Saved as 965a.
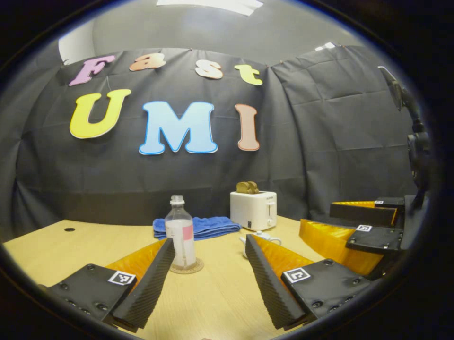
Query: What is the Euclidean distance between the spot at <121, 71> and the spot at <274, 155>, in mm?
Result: 1188
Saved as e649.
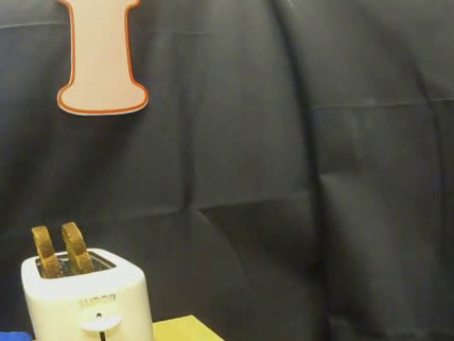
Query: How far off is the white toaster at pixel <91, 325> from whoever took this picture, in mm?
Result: 255
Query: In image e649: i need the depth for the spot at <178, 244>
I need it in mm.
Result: 568
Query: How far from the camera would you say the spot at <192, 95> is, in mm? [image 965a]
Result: 747
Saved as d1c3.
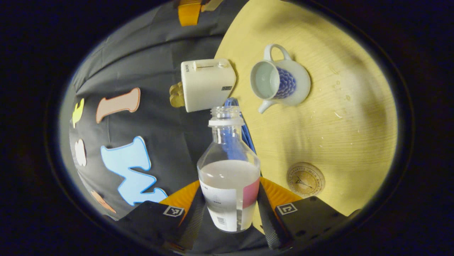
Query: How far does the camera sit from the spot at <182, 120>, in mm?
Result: 451
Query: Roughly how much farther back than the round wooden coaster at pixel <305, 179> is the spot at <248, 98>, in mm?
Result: 128
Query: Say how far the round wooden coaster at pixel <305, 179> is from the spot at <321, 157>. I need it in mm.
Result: 68
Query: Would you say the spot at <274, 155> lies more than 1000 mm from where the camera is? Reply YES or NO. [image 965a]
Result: NO
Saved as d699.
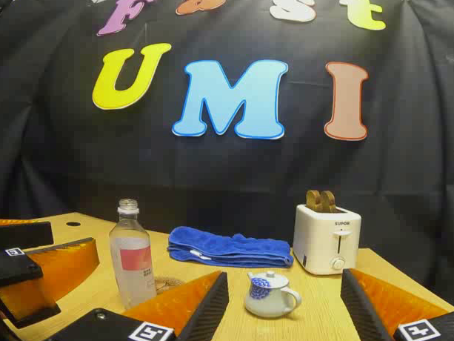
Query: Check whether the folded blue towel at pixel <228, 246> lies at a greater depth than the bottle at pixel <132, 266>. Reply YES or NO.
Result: YES
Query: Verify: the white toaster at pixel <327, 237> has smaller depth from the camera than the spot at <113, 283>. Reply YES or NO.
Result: NO
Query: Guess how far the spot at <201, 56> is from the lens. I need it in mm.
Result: 754
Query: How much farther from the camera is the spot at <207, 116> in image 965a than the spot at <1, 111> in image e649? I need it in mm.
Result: 326
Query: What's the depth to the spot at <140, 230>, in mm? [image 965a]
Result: 527
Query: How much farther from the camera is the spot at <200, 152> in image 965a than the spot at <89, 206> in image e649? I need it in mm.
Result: 218
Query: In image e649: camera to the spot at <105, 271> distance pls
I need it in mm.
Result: 300
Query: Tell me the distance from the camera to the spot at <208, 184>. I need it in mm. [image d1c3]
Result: 89
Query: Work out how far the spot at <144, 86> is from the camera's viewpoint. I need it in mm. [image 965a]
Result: 661
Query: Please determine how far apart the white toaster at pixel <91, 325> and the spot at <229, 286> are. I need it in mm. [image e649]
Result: 342
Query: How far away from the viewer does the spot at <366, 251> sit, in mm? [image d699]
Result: 592
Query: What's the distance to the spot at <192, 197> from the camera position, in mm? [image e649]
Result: 590
